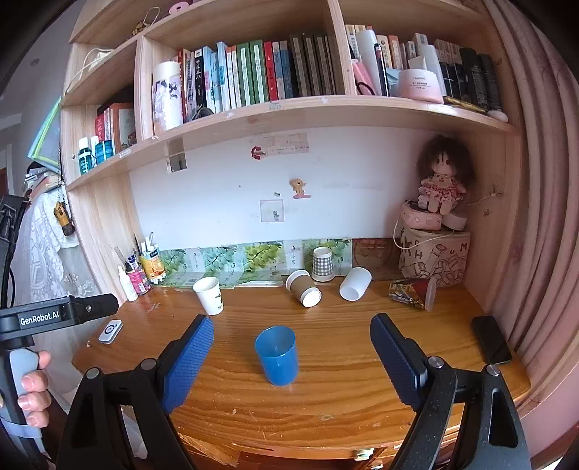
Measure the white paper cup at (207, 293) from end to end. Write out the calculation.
Actual size ≈ 10.3 cm
Endpoints: (204, 277), (211, 315)
Size in pixels = sqrt((211 - 204)^2 + (315 - 277)^2) = 39 px
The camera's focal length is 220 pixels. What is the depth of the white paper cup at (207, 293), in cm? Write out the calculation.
Depth = focal length * actual size / size in pixels = 220 * 10.3 / 39 = 58.1 cm
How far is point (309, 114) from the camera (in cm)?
33.7
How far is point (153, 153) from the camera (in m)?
0.42
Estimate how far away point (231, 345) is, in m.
0.46
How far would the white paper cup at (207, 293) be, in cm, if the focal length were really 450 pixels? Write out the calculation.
Depth = focal length * actual size / size in pixels = 450 * 10.3 / 39 = 118.8 cm
